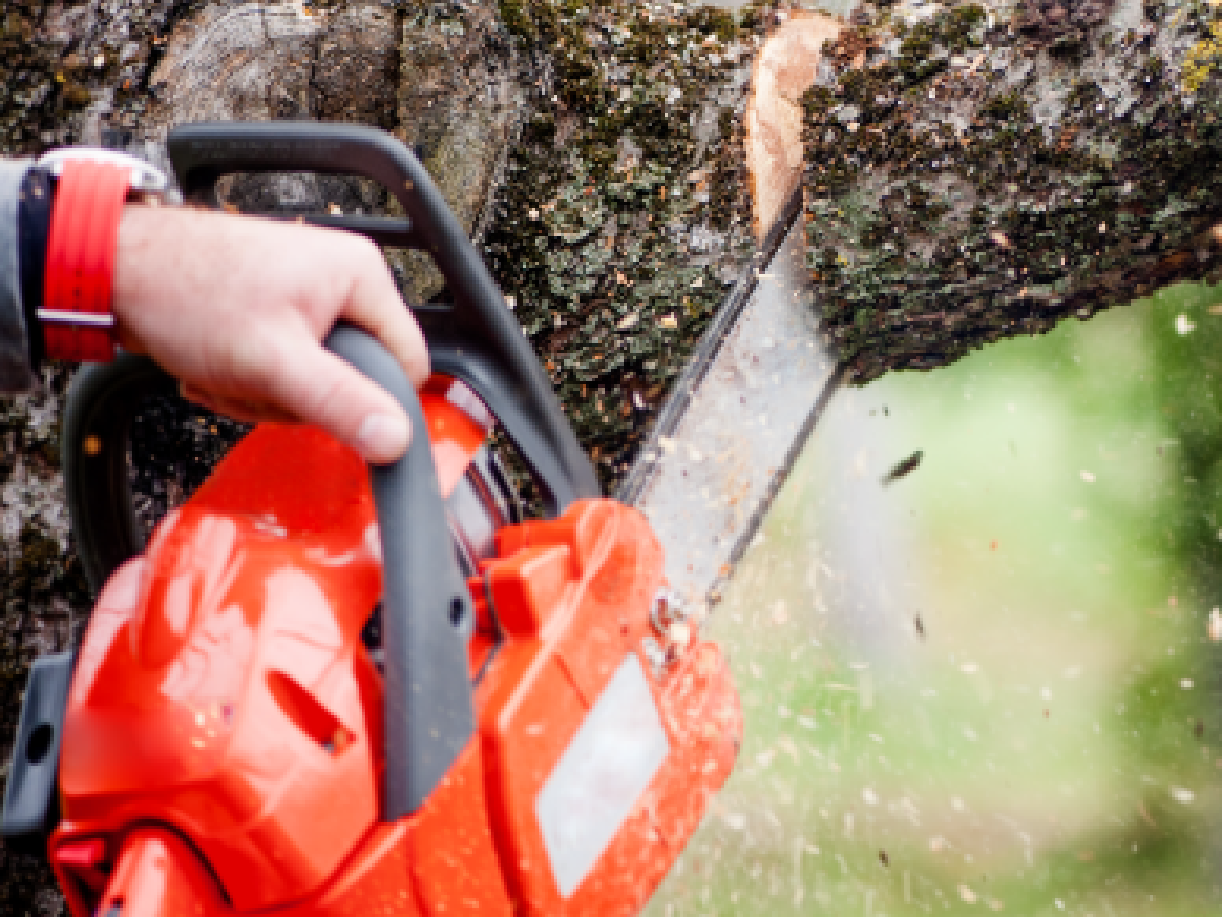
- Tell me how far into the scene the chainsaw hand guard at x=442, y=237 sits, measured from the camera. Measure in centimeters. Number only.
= 51.1
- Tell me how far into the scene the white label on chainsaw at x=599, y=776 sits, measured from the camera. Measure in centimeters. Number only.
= 51.0
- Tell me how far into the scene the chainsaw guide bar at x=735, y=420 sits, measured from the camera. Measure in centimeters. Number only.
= 68.7
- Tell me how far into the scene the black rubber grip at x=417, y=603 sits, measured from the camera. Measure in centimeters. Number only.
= 46.9
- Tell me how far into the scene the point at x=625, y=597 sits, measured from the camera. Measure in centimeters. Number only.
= 52.6
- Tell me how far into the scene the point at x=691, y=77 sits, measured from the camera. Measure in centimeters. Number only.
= 69.9
